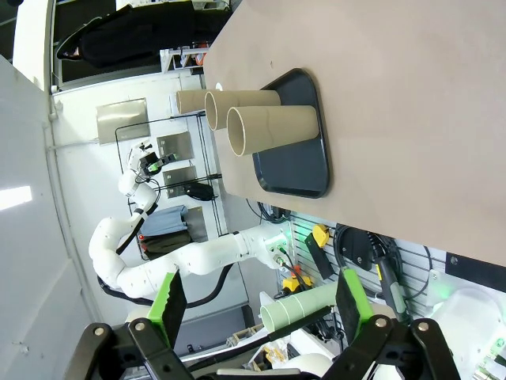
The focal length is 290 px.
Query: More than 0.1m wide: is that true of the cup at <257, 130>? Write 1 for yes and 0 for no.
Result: 0
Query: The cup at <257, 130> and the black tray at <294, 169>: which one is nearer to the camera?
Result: the cup
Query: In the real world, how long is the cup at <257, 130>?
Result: approx. 16.9cm
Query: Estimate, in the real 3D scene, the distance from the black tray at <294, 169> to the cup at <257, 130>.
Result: approx. 21.4cm
